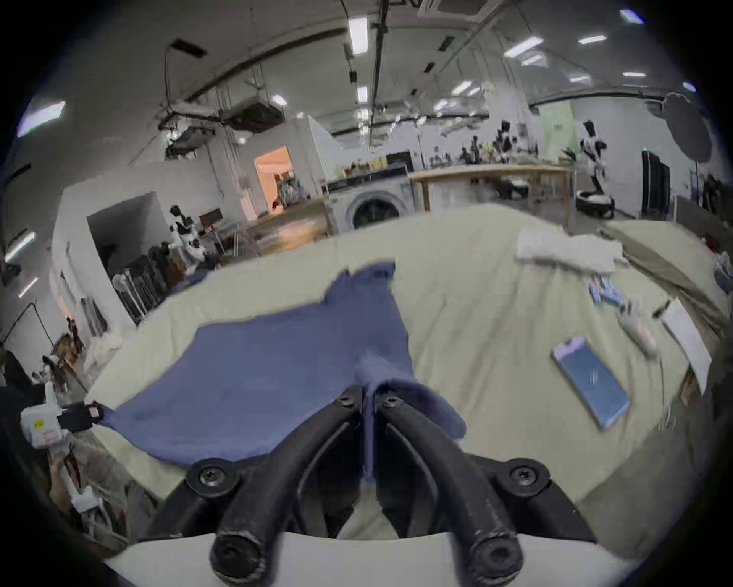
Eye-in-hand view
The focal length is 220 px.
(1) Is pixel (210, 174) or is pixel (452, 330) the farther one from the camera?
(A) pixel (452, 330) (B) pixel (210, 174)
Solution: B
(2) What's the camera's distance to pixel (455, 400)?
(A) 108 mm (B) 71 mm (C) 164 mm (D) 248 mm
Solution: D
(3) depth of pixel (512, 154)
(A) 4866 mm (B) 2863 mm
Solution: B
